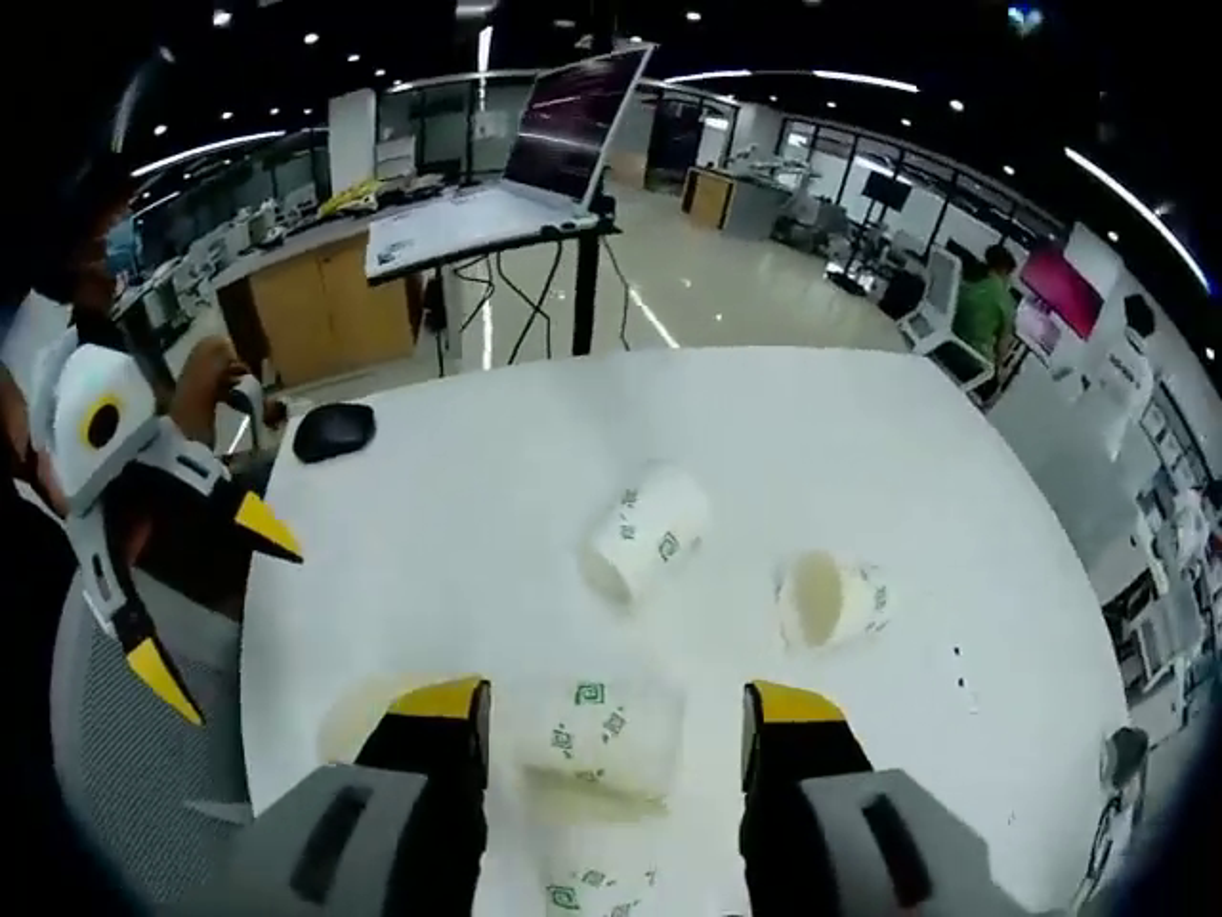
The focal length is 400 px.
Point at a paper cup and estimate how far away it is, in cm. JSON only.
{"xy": [655, 524], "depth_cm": 25.1}
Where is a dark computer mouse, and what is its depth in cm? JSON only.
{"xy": [333, 430], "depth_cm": 32.8}
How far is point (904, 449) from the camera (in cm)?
43.6
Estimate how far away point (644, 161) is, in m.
4.348
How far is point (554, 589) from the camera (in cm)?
27.8
